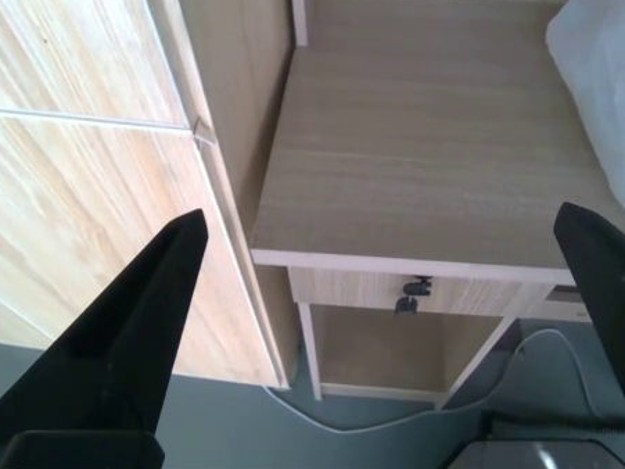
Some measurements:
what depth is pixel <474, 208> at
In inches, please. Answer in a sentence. From the viewpoint of this photo, pixel <474, 208> is 18.3 inches away.
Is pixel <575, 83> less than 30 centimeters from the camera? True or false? false
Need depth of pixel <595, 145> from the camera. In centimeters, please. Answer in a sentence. The camera sees pixel <595, 145> at a depth of 47.9 centimeters.
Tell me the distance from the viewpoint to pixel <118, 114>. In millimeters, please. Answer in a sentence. The estimated depth of pixel <118, 114> from the camera is 376 millimeters.
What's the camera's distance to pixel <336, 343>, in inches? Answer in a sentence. Pixel <336, 343> sits 39.8 inches from the camera.
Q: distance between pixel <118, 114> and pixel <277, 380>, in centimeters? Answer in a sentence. Pixel <118, 114> and pixel <277, 380> sit about 73.4 centimeters from each other.
